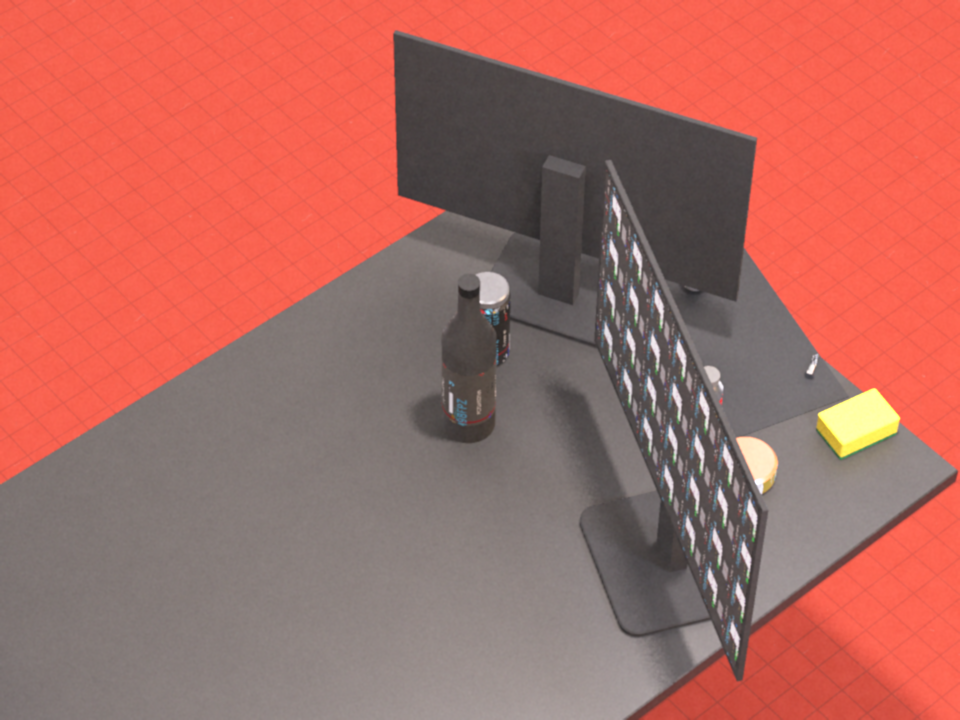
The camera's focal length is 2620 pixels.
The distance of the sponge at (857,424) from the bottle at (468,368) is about 56 cm.
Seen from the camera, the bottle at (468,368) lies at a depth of 357 cm.
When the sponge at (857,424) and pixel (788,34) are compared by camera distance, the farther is pixel (788,34).
